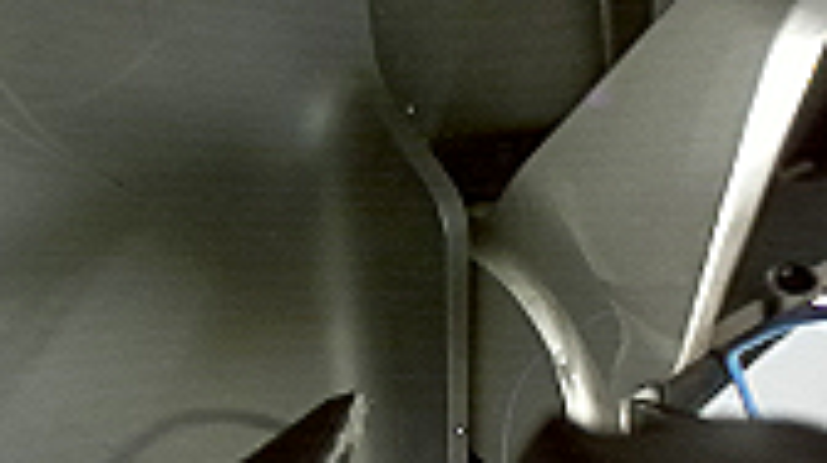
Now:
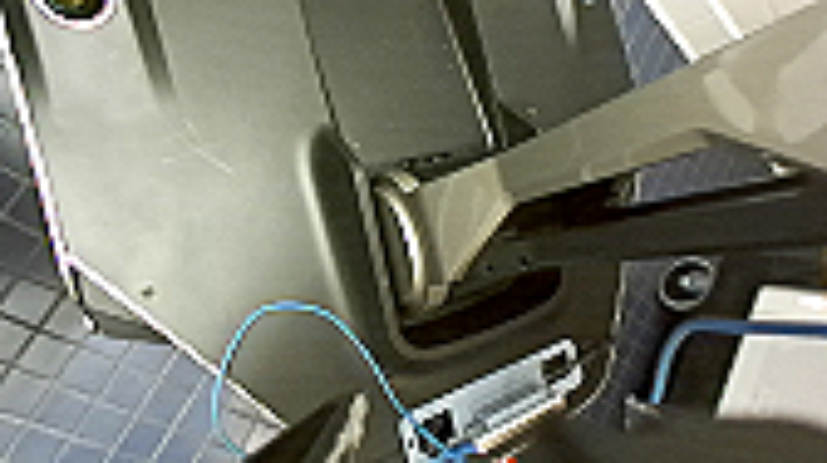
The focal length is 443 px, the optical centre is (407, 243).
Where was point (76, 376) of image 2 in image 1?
out of view
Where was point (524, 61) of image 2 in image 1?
out of view
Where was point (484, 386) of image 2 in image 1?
out of view
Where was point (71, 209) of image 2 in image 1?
out of view
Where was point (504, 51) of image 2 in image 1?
out of view
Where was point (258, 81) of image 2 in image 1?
out of view
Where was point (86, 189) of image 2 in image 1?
out of view
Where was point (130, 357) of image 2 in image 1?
out of view
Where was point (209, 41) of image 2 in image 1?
out of view
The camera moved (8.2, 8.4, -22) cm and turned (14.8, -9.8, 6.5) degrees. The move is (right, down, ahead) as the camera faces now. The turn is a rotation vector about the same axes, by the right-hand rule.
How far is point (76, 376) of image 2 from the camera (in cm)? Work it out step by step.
Same point in image 1: out of view, so can't triangulate
Depth ~ 55.6 cm
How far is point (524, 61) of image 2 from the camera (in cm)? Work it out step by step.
Same point in image 1: out of view, so can't triangulate
Depth ~ 50.0 cm
